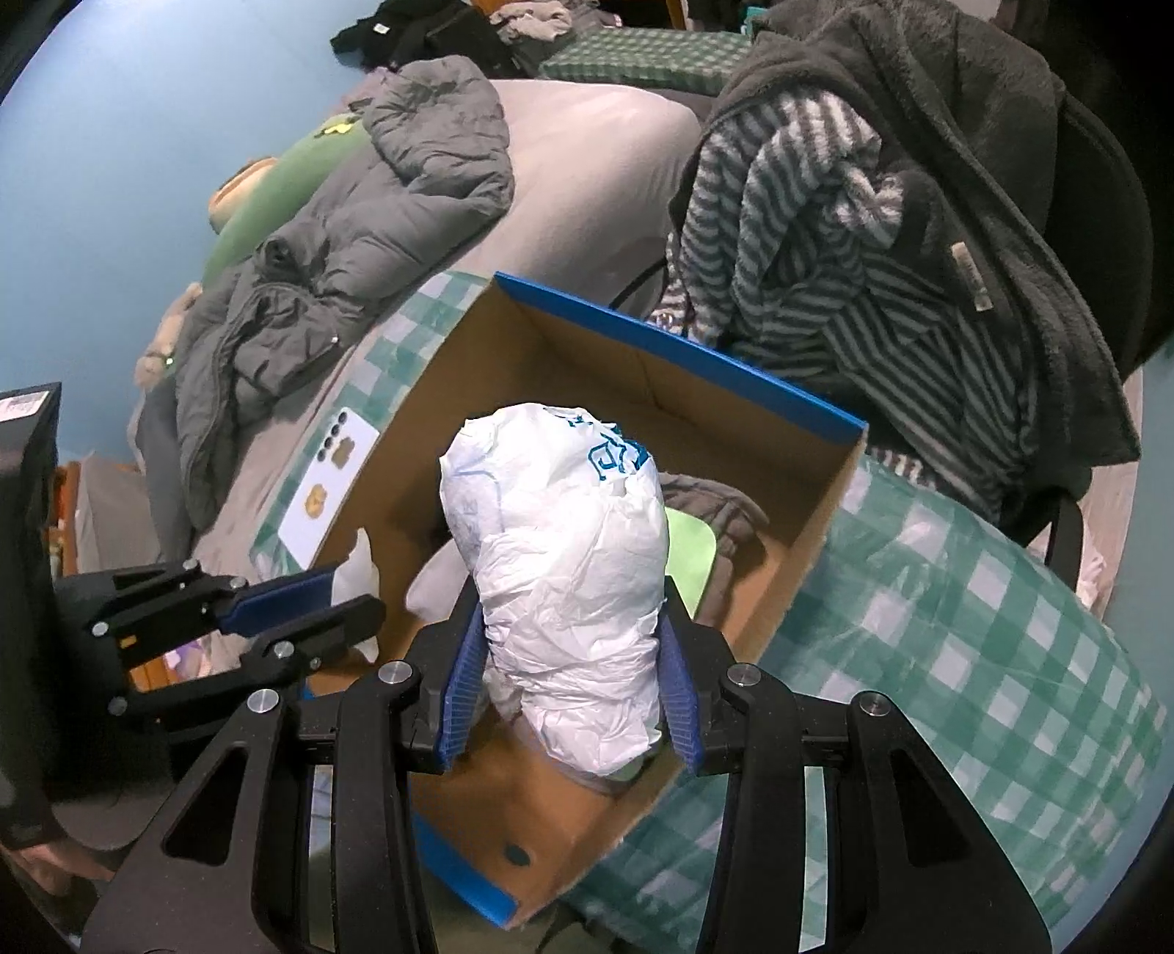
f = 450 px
the grey garment located at (434,177) is the destination; in depth from the camera, the white plastic bag located at (552,501) goes farther
Along the camera's depth axis, the white plastic bag located at (552,501) relative to the cardboard box located at (511,833) is closer.
In image terms, the vertical direction the white plastic bag located at (552,501) must move to reach the grey garment located at (434,177) is up.
